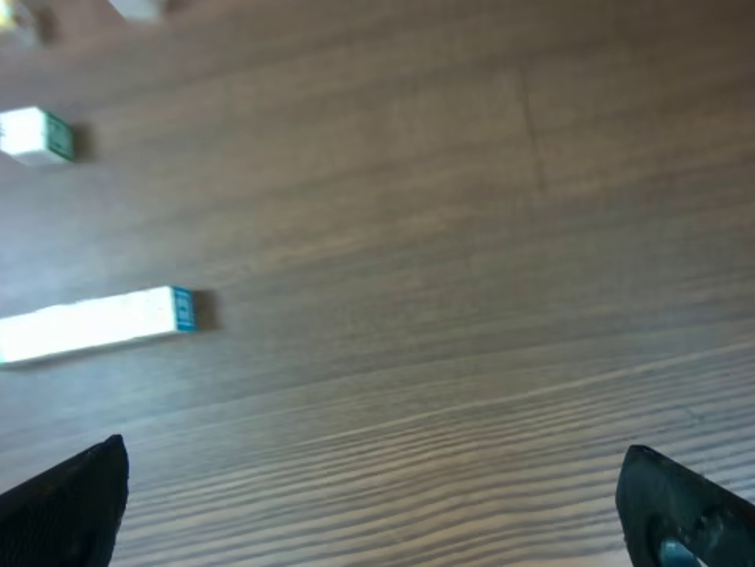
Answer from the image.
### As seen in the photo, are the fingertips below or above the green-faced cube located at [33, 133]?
below

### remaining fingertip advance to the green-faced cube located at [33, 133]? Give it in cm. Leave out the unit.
28.8

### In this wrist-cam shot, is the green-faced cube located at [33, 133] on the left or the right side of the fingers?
left

